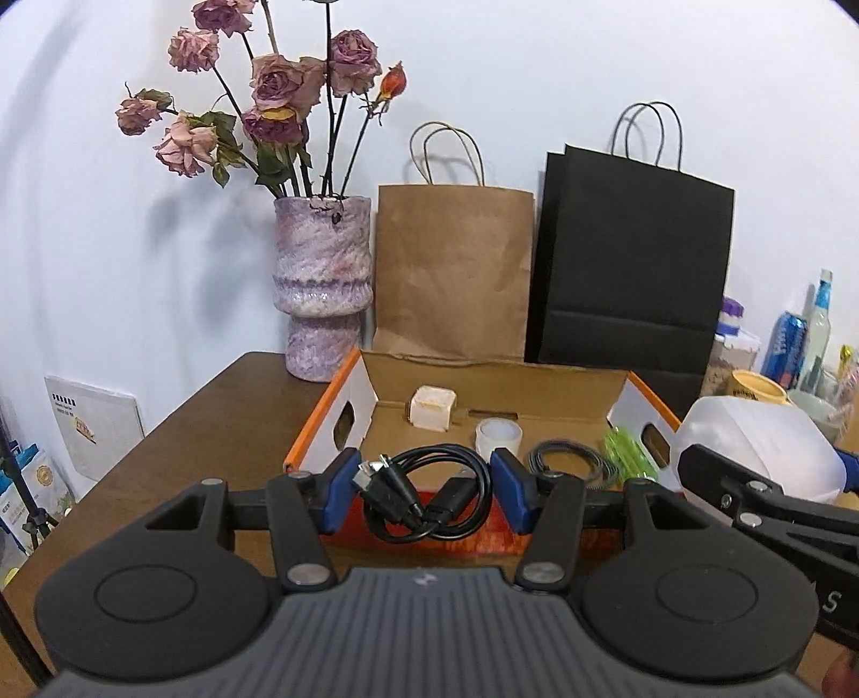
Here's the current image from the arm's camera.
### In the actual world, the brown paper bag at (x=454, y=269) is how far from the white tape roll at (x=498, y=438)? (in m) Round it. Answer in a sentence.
The 3D distance between the brown paper bag at (x=454, y=269) and the white tape roll at (x=498, y=438) comes to 0.23 m.

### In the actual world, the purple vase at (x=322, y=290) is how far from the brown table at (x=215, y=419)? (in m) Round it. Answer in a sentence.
The 3D distance between the purple vase at (x=322, y=290) and the brown table at (x=215, y=419) comes to 0.20 m.

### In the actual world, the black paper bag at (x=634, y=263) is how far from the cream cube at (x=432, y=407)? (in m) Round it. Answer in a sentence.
The 3D distance between the black paper bag at (x=634, y=263) and the cream cube at (x=432, y=407) comes to 0.30 m.

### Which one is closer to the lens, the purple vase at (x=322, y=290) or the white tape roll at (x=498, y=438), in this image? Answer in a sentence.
In this photo, of the purple vase at (x=322, y=290) and the white tape roll at (x=498, y=438), the one closer to the camera is the white tape roll.

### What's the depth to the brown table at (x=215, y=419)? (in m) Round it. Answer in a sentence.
As far as I can tell, the brown table at (x=215, y=419) is 0.41 m from the camera.

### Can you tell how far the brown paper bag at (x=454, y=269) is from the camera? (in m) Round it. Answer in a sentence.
The camera sees the brown paper bag at (x=454, y=269) at a depth of 0.50 m.

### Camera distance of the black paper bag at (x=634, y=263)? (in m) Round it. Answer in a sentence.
The picture puts the black paper bag at (x=634, y=263) at a depth of 0.43 m.

